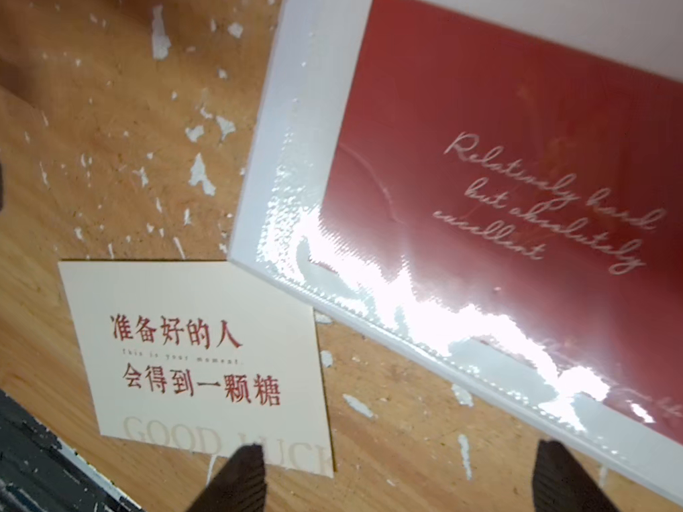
The white card seen at (198,344), as compared with the red card seen at (637,212), is found further to the left in the image.
The answer for where the white card seen at (198,344) is vertically in the image relative to the red card seen at (637,212) is down.
versus the red card seen at (637,212), the white card seen at (198,344) in camera depth: farther
